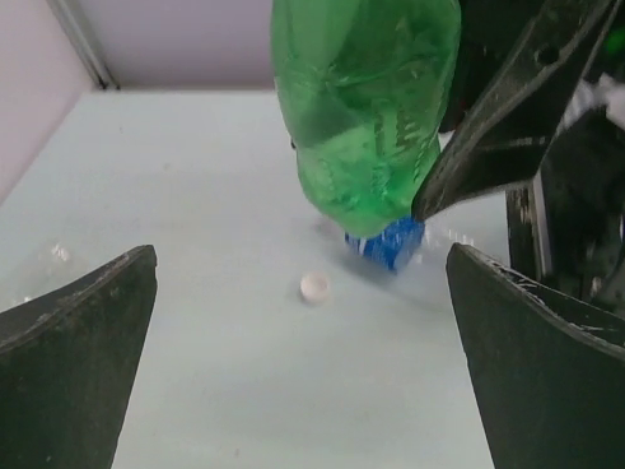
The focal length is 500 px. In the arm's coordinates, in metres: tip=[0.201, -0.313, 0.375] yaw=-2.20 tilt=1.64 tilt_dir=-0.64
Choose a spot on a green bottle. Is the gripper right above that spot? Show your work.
Green bottle: at (367, 14)
Going straight down, the gripper lands: below the image
Error right in the image ≈ 0.027 m
Error up in the image ≈ 0.038 m
Image right, in the arm's axes = (cos(yaw), sin(yaw)) = (cos(-2.20), sin(-2.20)) = (-0.589, -0.808)
Image up, in the arm's axes = (-sin(yaw), cos(yaw)) = (0.808, -0.589)
Move = error right * image right + error up * image up = 0.027 * (-0.589, -0.808) + 0.038 * (0.808, -0.589) = (0.015, -0.044) m
New position = tip + move = (0.201, -0.313) + (0.015, -0.044) = (0.216, -0.357) m
Length of the move = sqrt(0.015^2 + (-0.044)^2) = 0.046 m
Lined up (within 0.02 m)? 0.046 >= 0.02, so no
